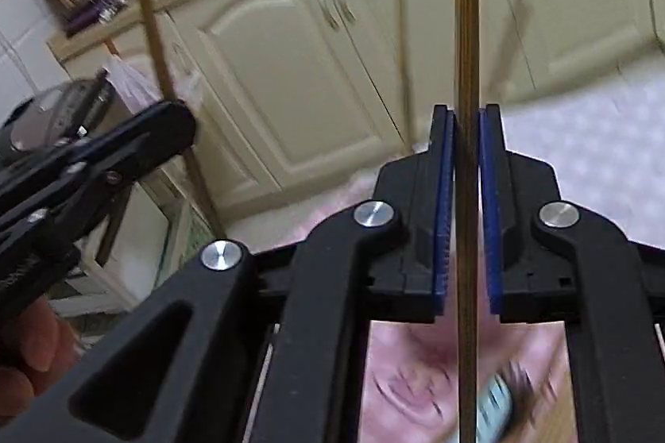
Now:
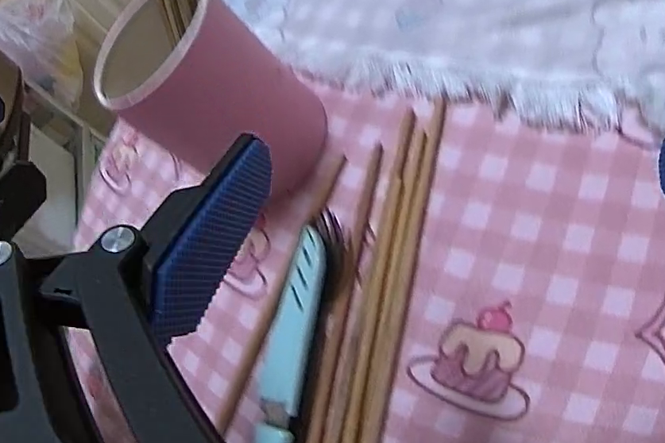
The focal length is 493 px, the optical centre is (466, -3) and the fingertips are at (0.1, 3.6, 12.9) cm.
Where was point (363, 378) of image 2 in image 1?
out of view
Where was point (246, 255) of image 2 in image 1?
[424, 389]
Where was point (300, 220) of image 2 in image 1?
[486, 370]
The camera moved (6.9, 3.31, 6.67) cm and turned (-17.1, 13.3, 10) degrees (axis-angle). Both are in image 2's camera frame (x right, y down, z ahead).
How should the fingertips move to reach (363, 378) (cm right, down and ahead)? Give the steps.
Match in image 1: out of view, so can't triangulate
Depth by eye: about 16.4 cm
Right of the camera: about -4.5 cm
Down from the camera: about 16.7 cm
Offset = (right, down, depth) - fingertips = (-4.5, 16.7, 16.4) - (0.1, 3.6, 12.9) = (-4.6, 13.1, 3.5) cm
Is that point where the fingertips would close? no
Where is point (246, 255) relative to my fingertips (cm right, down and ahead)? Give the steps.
Match in image 1: (424, 389)
Lens distortion: too large to triangulate
Depth by eye: about 22.3 cm
Right of the camera: about -12.1 cm
Down from the camera: about 14.2 cm
Offset = (right, down, depth) - fingertips = (-12.1, 14.2, 22.3) - (0.1, 3.6, 12.9) = (-12.2, 10.6, 9.4) cm
Is that point where the fingertips would close? no
